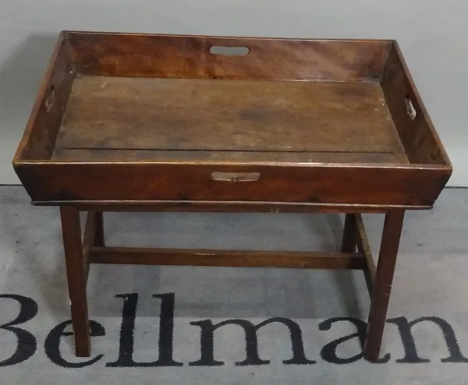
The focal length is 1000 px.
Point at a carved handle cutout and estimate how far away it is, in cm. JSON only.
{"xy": [235, 176], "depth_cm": 193.6}
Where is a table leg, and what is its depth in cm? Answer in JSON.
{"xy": [76, 277], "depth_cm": 213.2}
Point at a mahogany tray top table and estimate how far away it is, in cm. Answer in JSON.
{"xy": [228, 146], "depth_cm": 210.5}
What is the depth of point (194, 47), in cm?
232.1
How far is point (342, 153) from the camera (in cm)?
209.0
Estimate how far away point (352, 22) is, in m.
2.52
